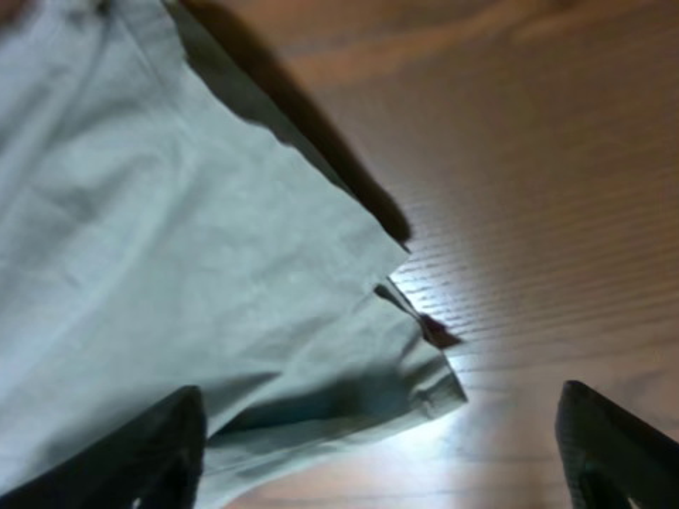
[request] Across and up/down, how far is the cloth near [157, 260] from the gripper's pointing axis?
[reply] Left: 0.115 m; down: 0.032 m
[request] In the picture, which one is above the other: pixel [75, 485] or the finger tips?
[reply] The finger tips
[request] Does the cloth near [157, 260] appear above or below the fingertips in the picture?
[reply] Above
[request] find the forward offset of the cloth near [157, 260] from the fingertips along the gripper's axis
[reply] 0.142 m
